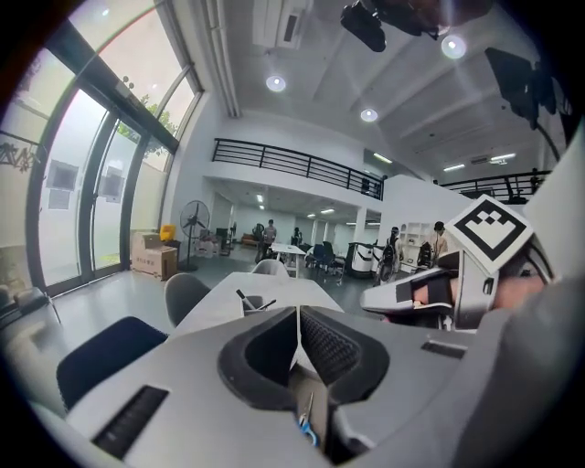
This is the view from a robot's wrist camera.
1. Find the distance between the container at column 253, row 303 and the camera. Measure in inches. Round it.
19 inches
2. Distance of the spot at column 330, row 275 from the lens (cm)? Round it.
383 centimeters
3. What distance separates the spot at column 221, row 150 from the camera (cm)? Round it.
352 centimeters
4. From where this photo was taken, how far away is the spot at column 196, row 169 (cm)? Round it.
297 centimeters
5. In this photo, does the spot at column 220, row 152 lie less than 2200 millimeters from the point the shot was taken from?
No
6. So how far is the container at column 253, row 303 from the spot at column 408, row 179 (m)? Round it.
5.02 meters
